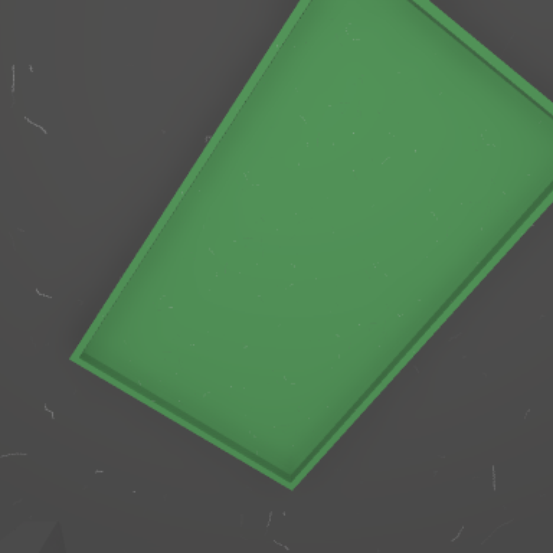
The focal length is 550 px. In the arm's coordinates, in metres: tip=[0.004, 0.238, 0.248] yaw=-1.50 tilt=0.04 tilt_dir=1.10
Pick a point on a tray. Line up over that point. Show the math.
Tray: at (331, 229)
Going straight down, the gripper lands at: (306, 212)
Offset right in the picture ≈ 0.016 m
Offset up in the picture ≈ -0.011 m
Picture right, in the arm's axes = (cos(yaw), sin(yaw)) = (cos(-1.50), sin(-1.50)) = (0.071, -0.997)
Picture up, in the arm's axes = (-sin(yaw), cos(yaw)) = (0.997, 0.071)
Move = offset right × picture right + offset up × picture up = 0.016 × (0.071, -0.997) + (-0.011) × (0.997, 0.071) = (-0.010, -0.017) m
New position = tip + move = (0.004, 0.238) + (-0.010, -0.017) = (-0.006, 0.221) m
Distance to move = √((-0.010)² + (-0.017)²) = 0.01972 m
Lined up before the move (within 0.02 m)? 0.01972 < 0.02, so yes
